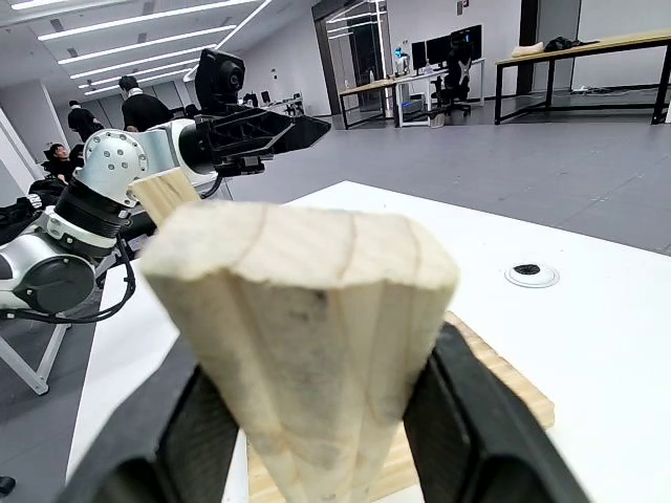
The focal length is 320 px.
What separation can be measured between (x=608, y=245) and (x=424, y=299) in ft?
1.556

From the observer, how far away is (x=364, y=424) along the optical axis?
7.6 cm

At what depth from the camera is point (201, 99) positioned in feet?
0.968

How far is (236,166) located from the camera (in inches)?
12.04

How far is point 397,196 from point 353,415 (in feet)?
2.246

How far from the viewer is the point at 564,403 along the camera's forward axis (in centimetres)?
25.1

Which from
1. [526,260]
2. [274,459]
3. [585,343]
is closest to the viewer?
[274,459]

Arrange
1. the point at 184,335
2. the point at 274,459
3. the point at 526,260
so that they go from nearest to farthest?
the point at 184,335 → the point at 274,459 → the point at 526,260

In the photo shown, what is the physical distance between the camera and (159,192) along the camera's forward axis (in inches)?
8.39

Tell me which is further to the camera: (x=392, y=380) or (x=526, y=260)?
(x=526, y=260)

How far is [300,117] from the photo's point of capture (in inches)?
11.40

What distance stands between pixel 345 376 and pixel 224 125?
294 mm

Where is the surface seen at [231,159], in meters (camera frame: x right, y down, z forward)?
(-0.093, -0.114, 0.300)

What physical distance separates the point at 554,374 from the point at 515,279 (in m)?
0.143

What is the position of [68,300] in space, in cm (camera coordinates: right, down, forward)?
(-27.9, 2.1, 34.1)

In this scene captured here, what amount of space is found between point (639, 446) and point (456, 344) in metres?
0.252

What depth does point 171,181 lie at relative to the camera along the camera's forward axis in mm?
217

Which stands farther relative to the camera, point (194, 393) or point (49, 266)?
point (49, 266)

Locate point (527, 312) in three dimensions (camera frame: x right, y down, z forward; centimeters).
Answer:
(21.1, 3.5, 33.9)

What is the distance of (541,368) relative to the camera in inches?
11.10

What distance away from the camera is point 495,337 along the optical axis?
32.2 cm

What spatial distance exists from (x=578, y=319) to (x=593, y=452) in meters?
0.142

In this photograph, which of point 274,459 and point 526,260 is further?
point 526,260
